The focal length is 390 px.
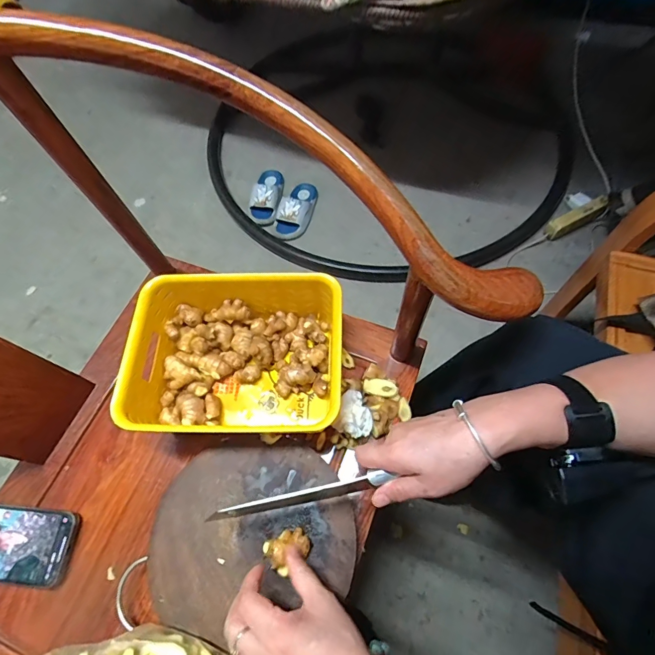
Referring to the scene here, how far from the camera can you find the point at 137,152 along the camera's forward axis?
130.3 cm

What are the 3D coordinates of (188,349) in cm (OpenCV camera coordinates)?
(-19.1, 3.1, 53.5)

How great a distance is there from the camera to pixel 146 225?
1.195m

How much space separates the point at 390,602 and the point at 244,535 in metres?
0.476

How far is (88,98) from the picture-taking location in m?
1.219

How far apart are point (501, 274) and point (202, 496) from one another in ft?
1.309

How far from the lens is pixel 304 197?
1.199 meters

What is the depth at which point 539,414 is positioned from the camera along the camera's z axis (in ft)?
1.065

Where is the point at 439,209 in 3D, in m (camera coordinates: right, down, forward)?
(0.332, -0.351, 1.153)

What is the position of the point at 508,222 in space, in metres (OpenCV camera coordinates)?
(0.551, -0.318, 1.181)

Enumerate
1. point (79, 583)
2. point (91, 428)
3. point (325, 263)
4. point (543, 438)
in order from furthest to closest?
point (325, 263) → point (91, 428) → point (79, 583) → point (543, 438)

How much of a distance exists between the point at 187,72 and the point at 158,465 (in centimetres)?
44.7

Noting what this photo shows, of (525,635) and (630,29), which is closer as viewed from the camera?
(525,635)

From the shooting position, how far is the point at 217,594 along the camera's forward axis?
0.407 metres

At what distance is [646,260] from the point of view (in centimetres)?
62.2

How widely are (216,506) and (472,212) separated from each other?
1062 millimetres

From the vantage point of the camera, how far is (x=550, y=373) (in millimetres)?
417

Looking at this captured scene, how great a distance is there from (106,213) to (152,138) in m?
0.956

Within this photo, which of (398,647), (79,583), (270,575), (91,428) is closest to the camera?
(270,575)

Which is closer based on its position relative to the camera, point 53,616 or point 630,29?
point 53,616

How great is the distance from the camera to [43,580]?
0.444 metres

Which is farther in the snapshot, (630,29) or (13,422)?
(630,29)

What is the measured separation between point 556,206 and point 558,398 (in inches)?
38.63
